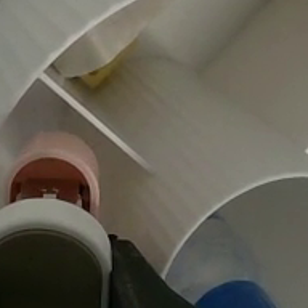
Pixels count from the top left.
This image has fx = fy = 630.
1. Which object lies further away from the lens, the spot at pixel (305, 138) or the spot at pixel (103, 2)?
spot at pixel (305, 138)
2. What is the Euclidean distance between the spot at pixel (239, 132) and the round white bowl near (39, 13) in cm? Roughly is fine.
6
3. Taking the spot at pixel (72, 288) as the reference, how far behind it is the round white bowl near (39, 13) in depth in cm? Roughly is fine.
3
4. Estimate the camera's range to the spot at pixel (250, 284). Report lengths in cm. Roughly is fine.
16
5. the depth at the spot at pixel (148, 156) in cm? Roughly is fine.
17
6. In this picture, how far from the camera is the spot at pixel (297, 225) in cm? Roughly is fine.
18
